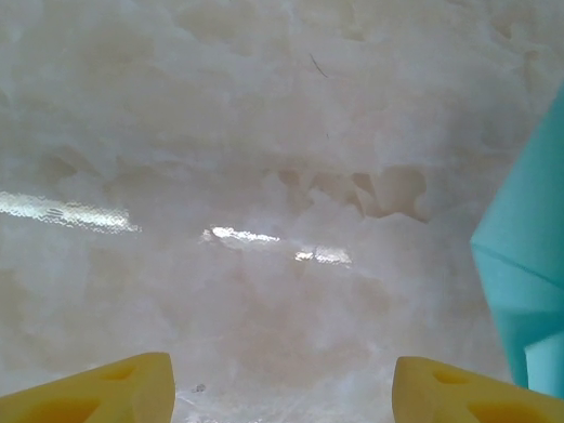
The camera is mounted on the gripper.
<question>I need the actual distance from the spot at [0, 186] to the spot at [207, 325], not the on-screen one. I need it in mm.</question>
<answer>101 mm.</answer>
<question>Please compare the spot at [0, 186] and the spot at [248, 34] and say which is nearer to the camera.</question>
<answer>The spot at [0, 186].</answer>
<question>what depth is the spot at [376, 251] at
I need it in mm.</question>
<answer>207 mm.</answer>
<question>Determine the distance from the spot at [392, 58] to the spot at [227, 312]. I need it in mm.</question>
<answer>144 mm.</answer>
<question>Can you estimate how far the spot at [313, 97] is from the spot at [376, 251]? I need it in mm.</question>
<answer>79 mm.</answer>
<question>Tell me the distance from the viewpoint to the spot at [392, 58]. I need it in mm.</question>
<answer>210 mm.</answer>
